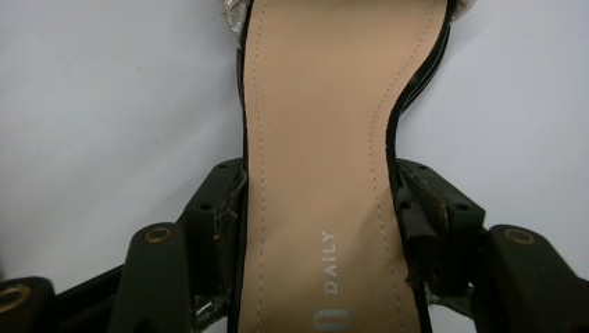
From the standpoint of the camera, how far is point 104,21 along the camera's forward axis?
13.6 cm

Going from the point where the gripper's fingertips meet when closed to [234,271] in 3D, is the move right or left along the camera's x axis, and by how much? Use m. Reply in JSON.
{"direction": "left", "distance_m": 0.025}

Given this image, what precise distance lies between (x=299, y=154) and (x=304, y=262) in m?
0.031

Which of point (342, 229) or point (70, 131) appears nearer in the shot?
point (342, 229)

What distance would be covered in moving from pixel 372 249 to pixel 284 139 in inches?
1.58

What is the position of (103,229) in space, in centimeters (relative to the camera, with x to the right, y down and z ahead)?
(-7.9, 2.6, 12.3)

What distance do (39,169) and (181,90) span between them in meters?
0.068

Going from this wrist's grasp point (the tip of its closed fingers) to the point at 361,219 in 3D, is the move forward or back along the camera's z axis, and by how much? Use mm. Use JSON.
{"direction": "back", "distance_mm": 31}

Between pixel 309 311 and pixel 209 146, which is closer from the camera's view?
pixel 309 311

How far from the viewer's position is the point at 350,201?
0.277 ft

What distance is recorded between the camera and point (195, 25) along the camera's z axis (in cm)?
13.6

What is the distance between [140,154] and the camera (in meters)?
0.128

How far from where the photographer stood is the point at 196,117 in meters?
0.130

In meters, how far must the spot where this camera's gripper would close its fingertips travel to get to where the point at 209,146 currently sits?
0.051

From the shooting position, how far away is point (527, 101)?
0.436ft

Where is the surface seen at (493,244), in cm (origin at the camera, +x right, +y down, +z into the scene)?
(4.2, 1.6, 6.3)

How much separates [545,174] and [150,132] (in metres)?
0.170

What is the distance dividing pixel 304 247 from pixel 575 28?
16.3 centimetres

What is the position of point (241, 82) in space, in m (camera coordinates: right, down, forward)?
(-0.018, -0.028, 0.100)

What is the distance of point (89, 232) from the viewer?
12.3 centimetres

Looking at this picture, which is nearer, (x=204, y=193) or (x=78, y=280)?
(x=204, y=193)

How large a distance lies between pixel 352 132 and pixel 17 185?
0.458 ft

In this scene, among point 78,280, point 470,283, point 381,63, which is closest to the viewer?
point 470,283

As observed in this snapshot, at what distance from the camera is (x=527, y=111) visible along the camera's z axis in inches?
5.20

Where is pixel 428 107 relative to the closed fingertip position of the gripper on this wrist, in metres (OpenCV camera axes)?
(0.049, -0.033, 0.019)

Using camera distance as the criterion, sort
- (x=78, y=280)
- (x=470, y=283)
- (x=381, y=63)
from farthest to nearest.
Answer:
(x=78, y=280) > (x=381, y=63) > (x=470, y=283)

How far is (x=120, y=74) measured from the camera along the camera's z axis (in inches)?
5.22
